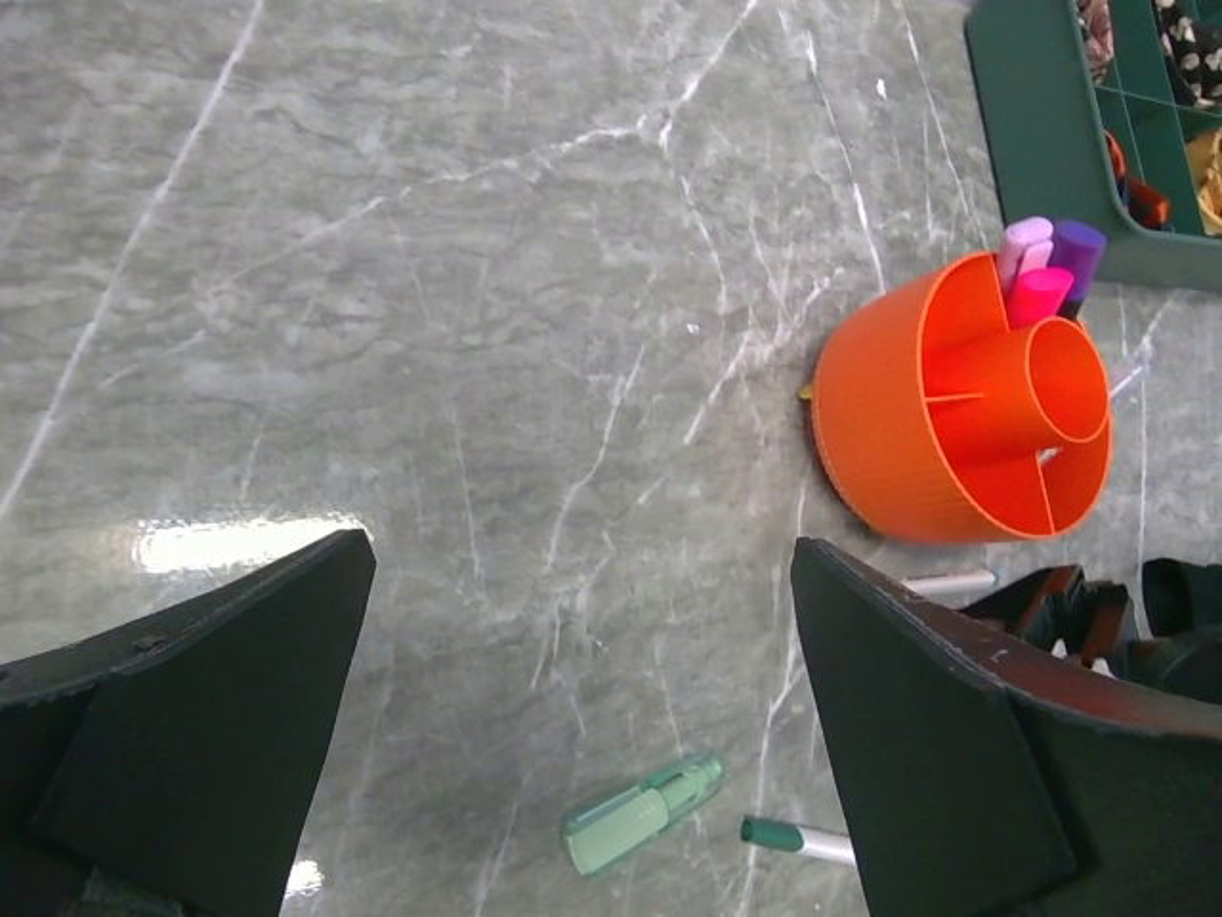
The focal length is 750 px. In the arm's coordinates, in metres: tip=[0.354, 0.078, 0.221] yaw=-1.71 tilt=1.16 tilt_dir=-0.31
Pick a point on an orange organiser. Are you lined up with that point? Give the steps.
Orange organiser: pixel (965, 402)
Spot straight below the gripper: (427, 605)
Error right in the picture ≈ 0.244 m
Error up in the picture ≈ 0.104 m
Picture right, in the arm's axes = (cos(yaw), sin(yaw)) = (cos(-1.71), sin(-1.71)) = (-0.139, -0.990)
Picture up, in the arm's axes = (-sin(yaw), cos(yaw)) = (0.990, -0.139)
Move = error right × picture right + error up × picture up = 0.244 × (-0.139, -0.990) + 0.104 × (0.990, -0.139) = (0.069, -0.256) m
New position = tip + move = (0.354, 0.078) + (0.069, -0.256) = (0.423, -0.178) m
Length of the move = √(0.069² + (-0.256)²) = 0.265 m
Lined up (within 0.02 m)? 0.265 ≥ 0.02, so no
